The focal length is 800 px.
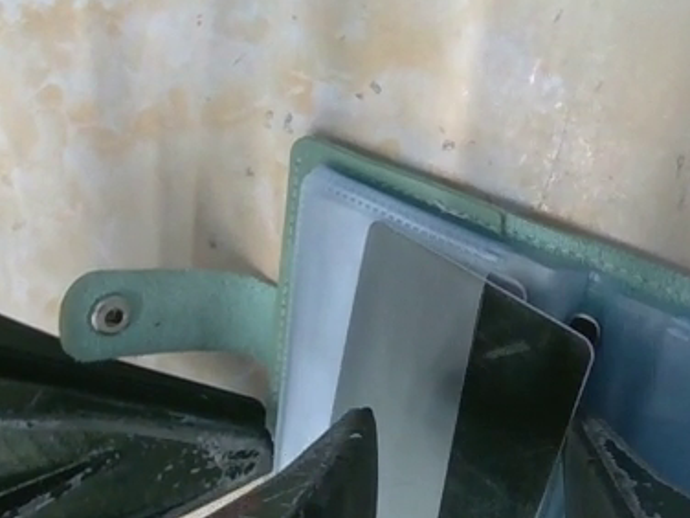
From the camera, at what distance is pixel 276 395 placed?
0.661ft

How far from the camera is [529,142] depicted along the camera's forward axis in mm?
146

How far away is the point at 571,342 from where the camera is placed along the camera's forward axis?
130 mm

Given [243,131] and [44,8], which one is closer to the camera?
[243,131]

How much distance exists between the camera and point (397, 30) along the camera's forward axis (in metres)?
0.164

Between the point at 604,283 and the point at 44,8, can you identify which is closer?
the point at 604,283

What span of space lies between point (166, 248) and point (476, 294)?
0.381 feet

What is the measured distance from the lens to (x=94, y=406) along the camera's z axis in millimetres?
179

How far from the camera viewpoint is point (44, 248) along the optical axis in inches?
11.23

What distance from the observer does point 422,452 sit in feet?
0.525

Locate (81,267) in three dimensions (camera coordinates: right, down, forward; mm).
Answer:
(-81, 3, 270)

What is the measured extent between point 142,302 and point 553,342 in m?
0.097

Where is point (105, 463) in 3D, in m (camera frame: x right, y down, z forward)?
(-0.052, 0.045, 0.184)

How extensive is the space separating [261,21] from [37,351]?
9.1cm

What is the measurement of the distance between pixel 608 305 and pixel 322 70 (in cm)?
8.4

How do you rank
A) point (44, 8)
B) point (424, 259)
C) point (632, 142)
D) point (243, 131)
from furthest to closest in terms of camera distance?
point (44, 8) > point (243, 131) > point (424, 259) > point (632, 142)

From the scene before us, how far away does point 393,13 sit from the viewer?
164 millimetres

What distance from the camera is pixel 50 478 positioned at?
18.1 centimetres

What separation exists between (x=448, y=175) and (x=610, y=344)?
4.8 centimetres

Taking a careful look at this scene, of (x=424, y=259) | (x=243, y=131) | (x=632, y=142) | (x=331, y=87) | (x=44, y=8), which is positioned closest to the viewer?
(x=632, y=142)

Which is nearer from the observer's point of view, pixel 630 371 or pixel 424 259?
pixel 630 371

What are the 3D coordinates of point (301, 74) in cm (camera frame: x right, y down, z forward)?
(-0.9, -4.1, 18.5)

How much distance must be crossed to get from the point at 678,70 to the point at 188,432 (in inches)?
5.12
